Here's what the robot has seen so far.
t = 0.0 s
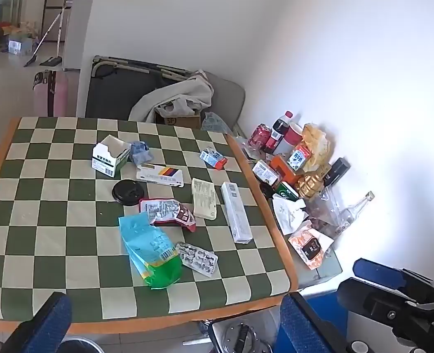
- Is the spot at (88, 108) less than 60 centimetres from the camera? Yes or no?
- no
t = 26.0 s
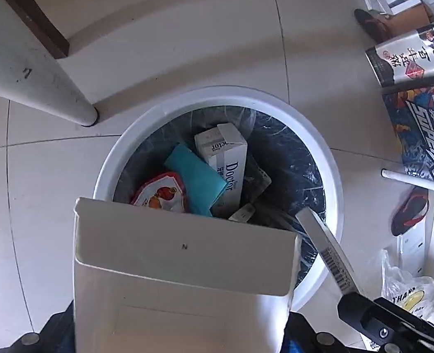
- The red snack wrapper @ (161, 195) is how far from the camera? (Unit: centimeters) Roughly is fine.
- 27 centimetres
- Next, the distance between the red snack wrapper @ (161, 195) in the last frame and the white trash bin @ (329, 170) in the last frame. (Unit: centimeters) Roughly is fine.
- 18 centimetres
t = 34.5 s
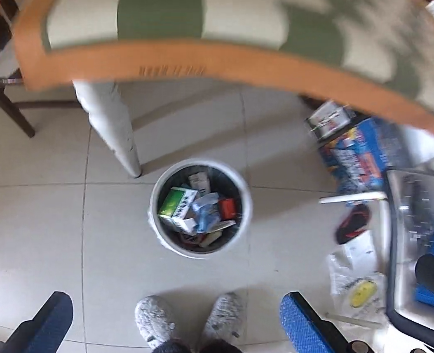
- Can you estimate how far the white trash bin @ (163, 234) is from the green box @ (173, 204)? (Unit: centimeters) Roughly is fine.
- 7 centimetres
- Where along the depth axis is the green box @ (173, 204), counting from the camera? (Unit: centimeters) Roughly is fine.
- 59 centimetres
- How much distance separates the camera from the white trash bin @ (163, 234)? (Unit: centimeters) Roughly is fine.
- 57 centimetres
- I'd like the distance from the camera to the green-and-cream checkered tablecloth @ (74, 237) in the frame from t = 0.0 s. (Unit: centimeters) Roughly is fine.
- 51 centimetres
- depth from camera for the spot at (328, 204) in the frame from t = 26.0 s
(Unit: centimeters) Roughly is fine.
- 25 centimetres
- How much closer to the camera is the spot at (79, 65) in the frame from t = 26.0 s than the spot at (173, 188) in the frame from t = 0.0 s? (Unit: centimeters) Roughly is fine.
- 34 centimetres
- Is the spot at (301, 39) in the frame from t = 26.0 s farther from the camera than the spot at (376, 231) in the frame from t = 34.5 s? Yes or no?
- no
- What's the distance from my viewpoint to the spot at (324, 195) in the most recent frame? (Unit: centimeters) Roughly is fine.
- 99 centimetres
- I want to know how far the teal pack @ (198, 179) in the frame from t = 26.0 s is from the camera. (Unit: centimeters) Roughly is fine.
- 28 centimetres
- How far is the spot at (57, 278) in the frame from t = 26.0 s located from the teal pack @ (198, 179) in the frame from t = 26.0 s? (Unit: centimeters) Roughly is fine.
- 39 centimetres
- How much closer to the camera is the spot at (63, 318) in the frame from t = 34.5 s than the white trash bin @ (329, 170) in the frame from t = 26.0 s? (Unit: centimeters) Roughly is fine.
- 15 centimetres
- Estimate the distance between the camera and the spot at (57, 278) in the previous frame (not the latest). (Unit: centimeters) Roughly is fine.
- 41 centimetres
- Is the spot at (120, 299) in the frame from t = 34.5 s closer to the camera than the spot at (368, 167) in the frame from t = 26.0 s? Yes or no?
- no
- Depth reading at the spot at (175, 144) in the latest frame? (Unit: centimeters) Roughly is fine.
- 91 centimetres
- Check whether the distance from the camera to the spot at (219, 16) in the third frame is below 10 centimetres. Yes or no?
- no
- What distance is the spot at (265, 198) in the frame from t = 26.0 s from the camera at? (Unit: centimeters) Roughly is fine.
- 35 centimetres
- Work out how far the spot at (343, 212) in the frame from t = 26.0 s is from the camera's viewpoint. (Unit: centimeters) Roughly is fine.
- 24 centimetres
